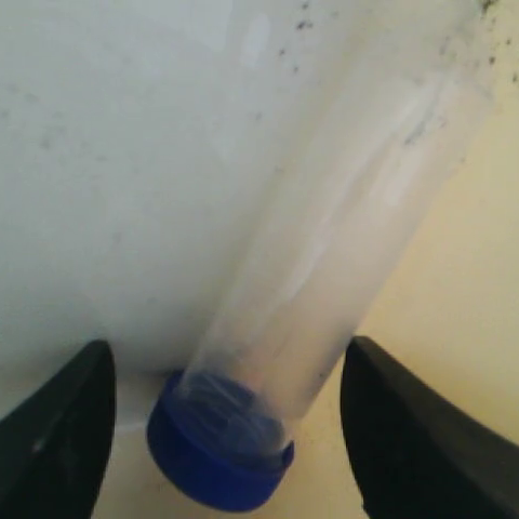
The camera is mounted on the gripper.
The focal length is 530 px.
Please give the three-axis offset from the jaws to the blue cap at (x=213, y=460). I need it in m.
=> left by 0.002 m, down by 0.007 m and back by 0.017 m
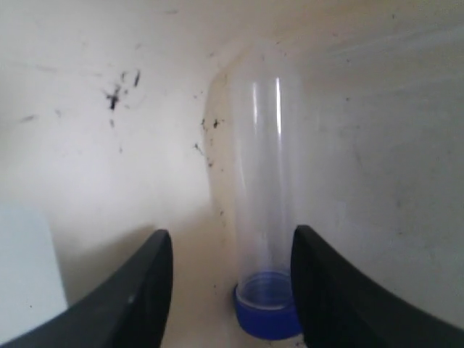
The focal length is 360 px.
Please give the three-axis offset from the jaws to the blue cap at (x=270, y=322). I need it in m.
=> right by 0.016 m, down by 0.037 m and forward by 0.008 m
